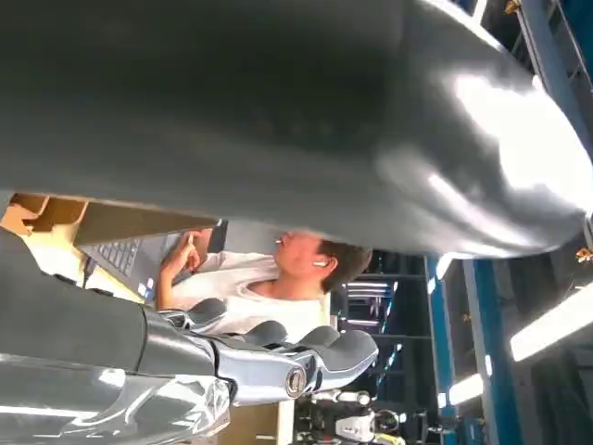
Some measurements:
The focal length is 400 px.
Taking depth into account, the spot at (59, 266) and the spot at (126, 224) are 117mm apart.
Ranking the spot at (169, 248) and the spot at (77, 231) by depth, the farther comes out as the spot at (169, 248).
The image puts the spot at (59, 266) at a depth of 517mm.
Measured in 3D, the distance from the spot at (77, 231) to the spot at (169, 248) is 286mm.
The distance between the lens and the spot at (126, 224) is 499mm.
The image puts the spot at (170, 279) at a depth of 803mm.
